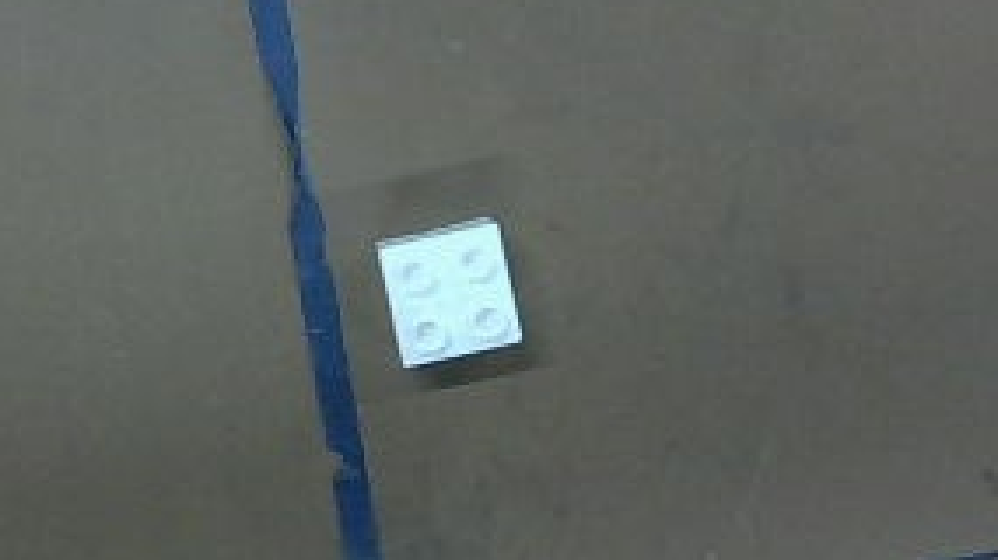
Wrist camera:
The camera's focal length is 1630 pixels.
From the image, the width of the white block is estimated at 1.2 in.
